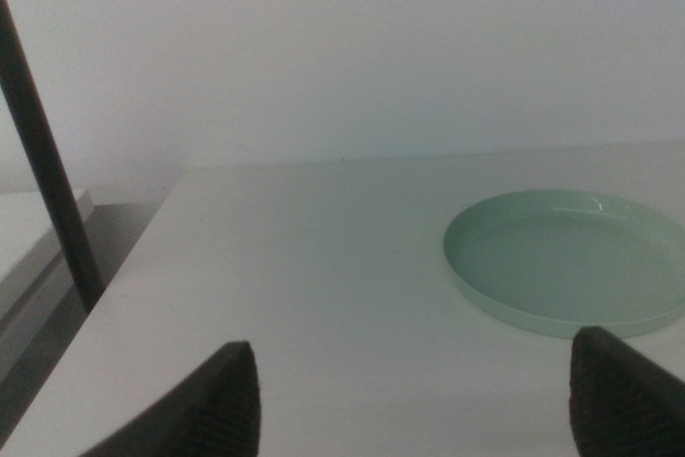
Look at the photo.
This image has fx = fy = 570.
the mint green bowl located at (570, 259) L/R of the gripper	Right.
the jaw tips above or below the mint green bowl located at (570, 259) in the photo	Below.
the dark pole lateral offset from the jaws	Left by 9.2 inches.
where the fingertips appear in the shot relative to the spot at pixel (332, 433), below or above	Above.
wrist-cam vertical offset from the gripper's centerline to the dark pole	Up by 1.1 inches.
